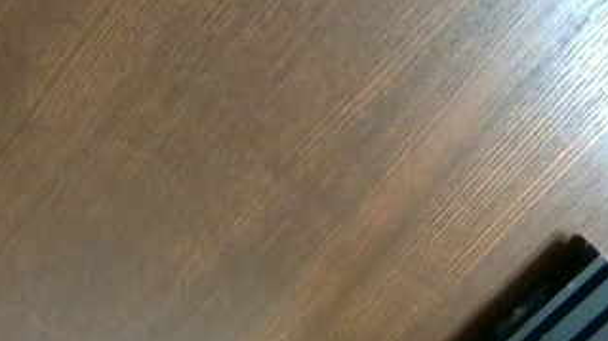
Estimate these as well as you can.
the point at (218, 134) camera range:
11.3 in.
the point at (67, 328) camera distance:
12.5 in.
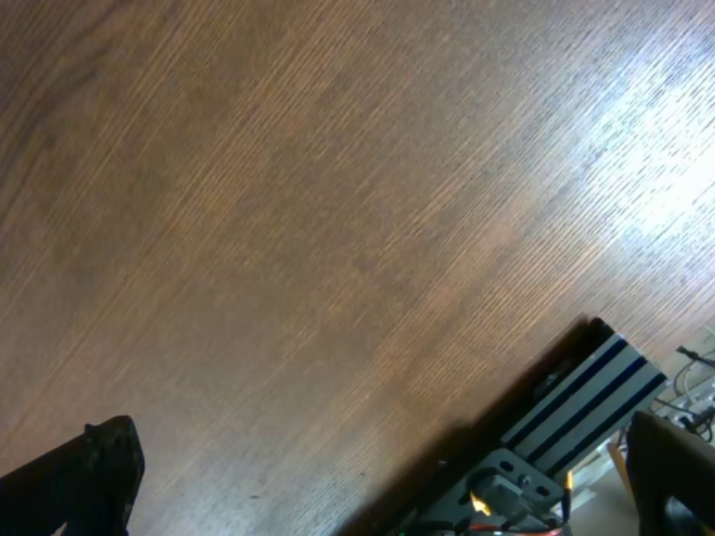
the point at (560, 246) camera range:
11.3 in.
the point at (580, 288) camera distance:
11.7 in.
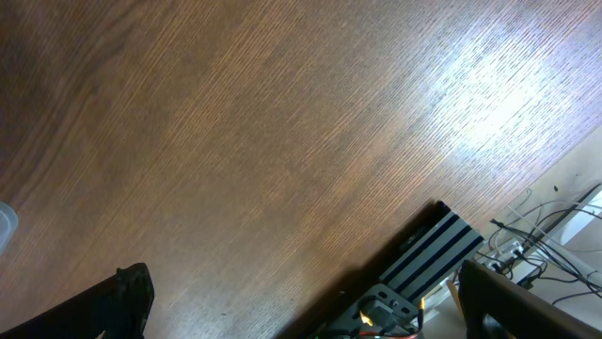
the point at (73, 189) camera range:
11.6 in.
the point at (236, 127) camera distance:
11.0 in.
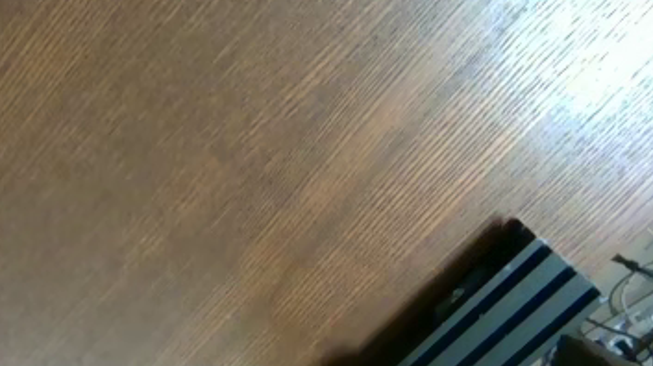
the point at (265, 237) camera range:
12.2 in.
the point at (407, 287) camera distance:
13.1 in.
